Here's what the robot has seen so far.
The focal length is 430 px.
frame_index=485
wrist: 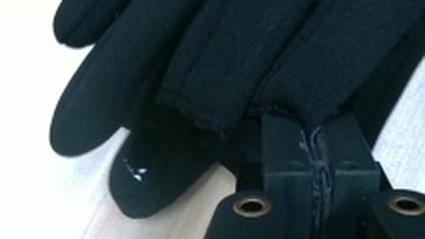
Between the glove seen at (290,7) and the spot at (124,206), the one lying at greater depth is the spot at (124,206).
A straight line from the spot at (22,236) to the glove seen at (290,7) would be 13.4 cm long.
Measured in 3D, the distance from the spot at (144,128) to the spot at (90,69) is 2.9 cm.
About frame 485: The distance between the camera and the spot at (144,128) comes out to 16.8 cm.
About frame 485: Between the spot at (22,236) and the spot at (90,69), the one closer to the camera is the spot at (90,69).
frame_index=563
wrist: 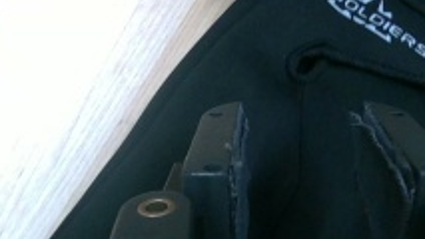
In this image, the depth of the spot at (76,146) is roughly 16.1 cm.
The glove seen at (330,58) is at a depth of 14.9 cm.
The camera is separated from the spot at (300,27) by 15.2 cm.
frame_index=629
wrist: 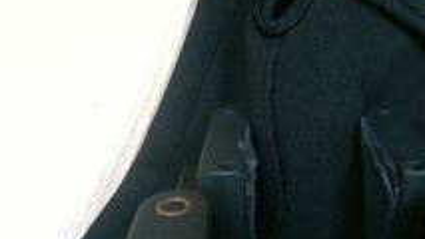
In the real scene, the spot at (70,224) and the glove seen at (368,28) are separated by 8.8 cm, point to point.
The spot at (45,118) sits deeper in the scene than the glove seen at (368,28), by 2.7 cm.
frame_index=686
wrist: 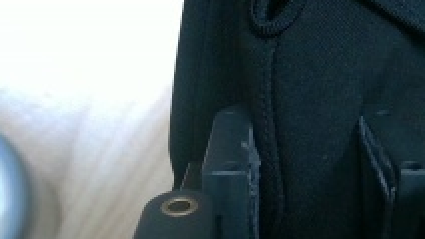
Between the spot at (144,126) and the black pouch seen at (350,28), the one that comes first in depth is the black pouch seen at (350,28).
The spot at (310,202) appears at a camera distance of 9.2 cm.
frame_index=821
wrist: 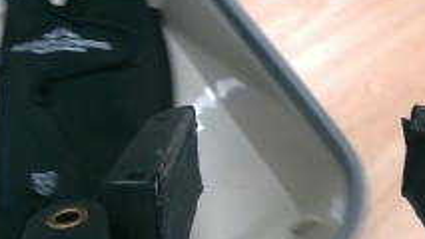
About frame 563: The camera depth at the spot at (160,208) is 7.8 cm.
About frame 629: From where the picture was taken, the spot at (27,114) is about 12.2 cm away.
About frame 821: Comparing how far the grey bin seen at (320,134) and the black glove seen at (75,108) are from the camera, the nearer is the grey bin.
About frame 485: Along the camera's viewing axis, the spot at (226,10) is 14.8 cm out.
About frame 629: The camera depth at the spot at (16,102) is 12.2 cm.
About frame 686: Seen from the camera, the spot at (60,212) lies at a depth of 24.4 cm.
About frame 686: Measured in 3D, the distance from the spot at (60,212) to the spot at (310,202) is 18.5 cm.
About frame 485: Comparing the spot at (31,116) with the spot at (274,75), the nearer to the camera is the spot at (274,75).
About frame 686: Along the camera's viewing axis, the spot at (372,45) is 9.7 cm out.
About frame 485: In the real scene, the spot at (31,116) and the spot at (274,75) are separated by 11.0 cm, point to point.
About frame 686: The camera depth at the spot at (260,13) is 9.5 cm.
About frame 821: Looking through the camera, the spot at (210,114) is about 28.2 cm away.
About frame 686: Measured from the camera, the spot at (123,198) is 24.8 cm away.
